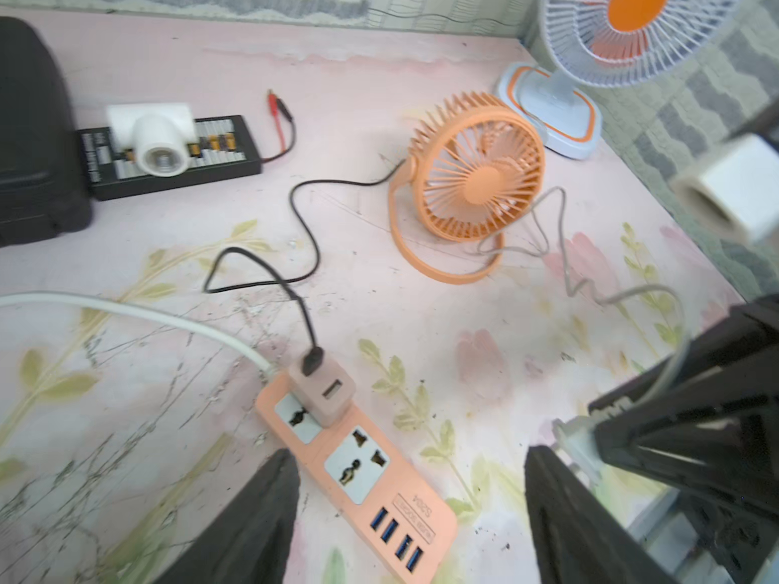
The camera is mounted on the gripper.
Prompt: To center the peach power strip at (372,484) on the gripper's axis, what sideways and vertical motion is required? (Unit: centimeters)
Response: It's 2.6 cm left and 13.4 cm down in the gripper's frame.

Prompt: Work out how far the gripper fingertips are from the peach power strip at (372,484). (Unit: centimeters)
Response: My estimate: 15.9 cm.

